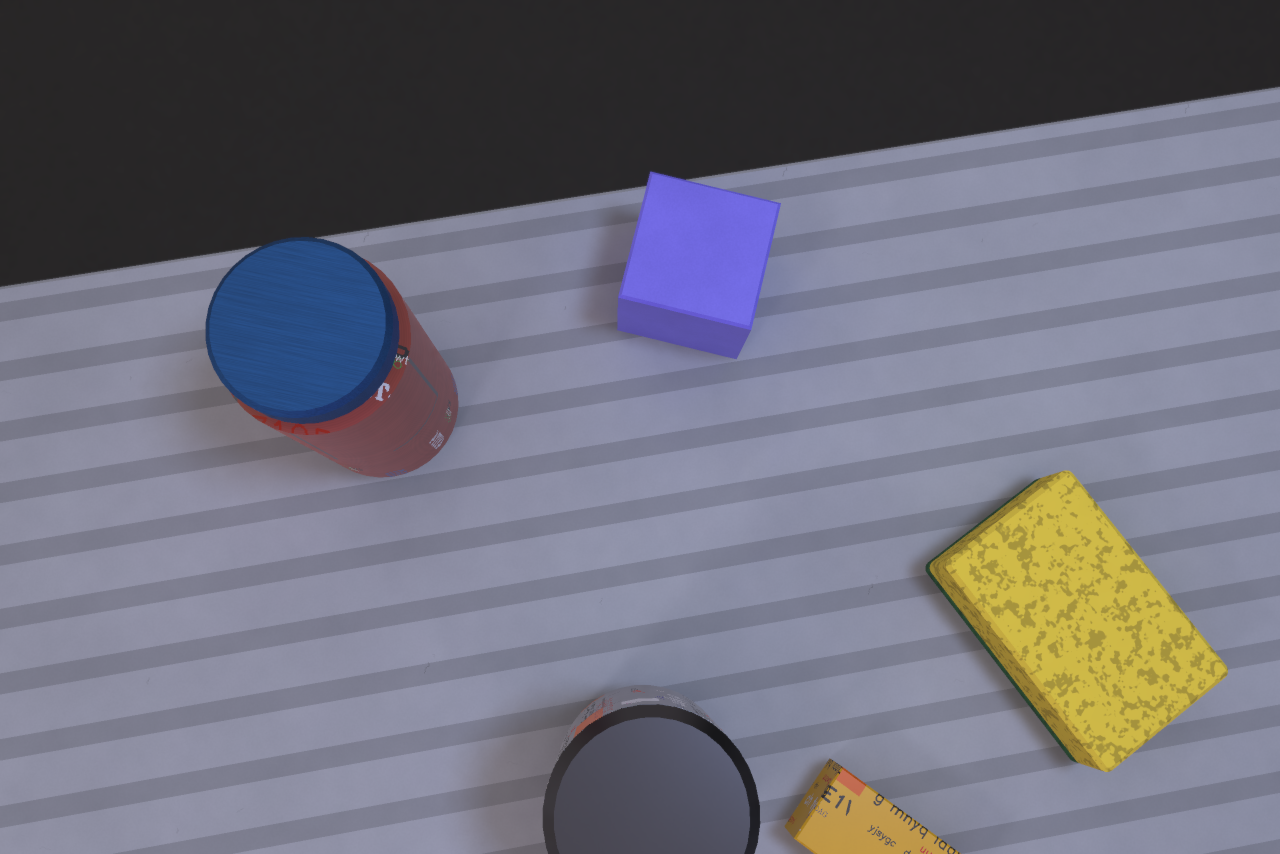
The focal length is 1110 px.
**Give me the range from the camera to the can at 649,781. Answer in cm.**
37.5 cm

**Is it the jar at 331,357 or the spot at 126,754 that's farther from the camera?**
the spot at 126,754

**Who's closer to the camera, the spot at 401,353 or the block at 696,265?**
the spot at 401,353

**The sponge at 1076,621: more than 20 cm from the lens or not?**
yes

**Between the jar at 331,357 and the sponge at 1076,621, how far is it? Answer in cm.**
31.8 cm

